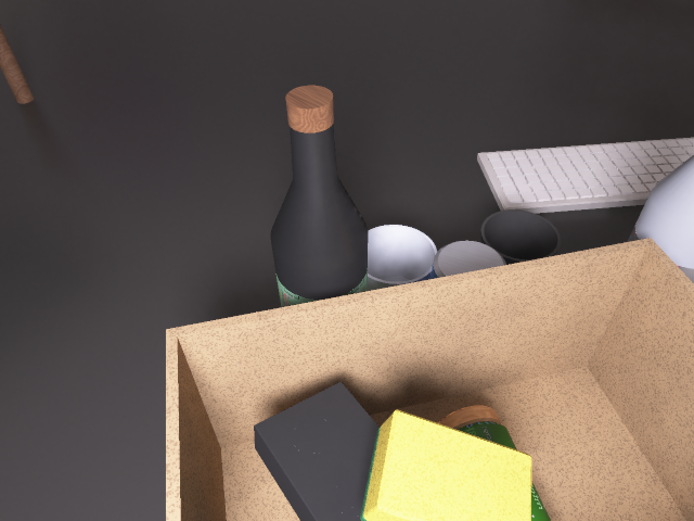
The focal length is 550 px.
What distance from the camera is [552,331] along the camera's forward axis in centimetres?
49.0

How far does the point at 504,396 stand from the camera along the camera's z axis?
529 millimetres

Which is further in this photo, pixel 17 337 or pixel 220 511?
pixel 17 337

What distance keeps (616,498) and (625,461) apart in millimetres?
37

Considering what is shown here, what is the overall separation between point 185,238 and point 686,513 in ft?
1.948

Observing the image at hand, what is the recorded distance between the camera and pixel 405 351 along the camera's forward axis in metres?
0.457

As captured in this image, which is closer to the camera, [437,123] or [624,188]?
[624,188]

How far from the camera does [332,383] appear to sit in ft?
1.527

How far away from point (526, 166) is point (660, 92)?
14.45 inches

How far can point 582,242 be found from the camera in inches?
26.88

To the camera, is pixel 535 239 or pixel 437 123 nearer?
pixel 535 239

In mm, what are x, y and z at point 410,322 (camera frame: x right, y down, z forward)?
(50, 49, 431)

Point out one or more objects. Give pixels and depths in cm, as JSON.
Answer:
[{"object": "bottle", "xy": [317, 211], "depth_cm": 38.5}, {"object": "sponge", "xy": [444, 475], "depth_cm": 31.0}]

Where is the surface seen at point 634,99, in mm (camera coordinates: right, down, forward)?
(487, -272, 928)

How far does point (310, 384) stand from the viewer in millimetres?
459

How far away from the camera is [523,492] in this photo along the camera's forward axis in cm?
31.7

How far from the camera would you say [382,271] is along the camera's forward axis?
637 mm

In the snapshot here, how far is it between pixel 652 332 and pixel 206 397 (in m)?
0.364
